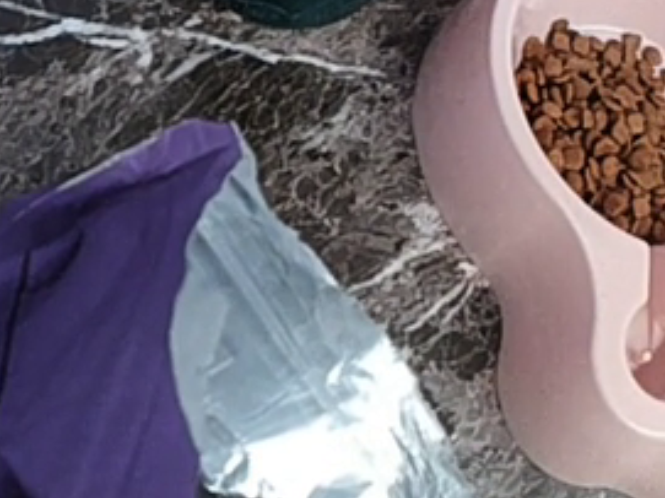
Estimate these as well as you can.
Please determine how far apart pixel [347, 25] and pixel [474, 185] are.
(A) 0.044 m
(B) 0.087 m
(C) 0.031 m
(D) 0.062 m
(B) 0.087 m
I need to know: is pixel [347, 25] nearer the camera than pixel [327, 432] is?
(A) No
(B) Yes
(A) No
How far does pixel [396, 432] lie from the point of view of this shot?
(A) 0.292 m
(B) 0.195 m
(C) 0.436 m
(B) 0.195 m
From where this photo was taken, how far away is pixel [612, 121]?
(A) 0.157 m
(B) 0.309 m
(B) 0.309 m
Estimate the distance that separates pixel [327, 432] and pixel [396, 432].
0.017 m
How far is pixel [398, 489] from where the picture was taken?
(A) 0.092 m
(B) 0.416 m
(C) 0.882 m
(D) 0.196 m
(D) 0.196 m
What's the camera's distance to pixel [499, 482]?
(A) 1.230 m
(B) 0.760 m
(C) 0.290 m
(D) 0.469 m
(C) 0.290 m
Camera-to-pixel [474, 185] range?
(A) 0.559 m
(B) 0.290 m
(B) 0.290 m
